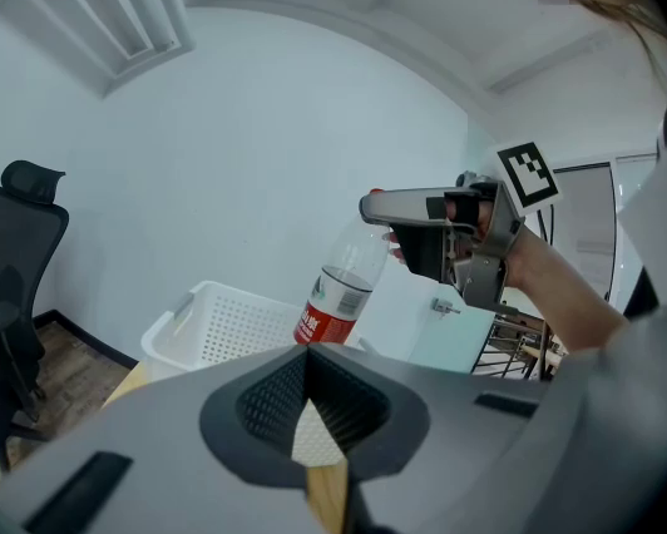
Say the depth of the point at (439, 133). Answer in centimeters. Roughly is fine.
Looks like 108 cm.
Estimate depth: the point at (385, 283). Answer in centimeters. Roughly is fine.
That's 111 cm.
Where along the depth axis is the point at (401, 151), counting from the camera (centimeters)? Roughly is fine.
It's roughly 101 cm from the lens.
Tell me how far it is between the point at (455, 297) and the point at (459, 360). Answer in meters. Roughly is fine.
0.61 m
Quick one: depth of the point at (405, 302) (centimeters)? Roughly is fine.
About 119 cm.
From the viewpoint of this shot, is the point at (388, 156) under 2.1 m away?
Yes
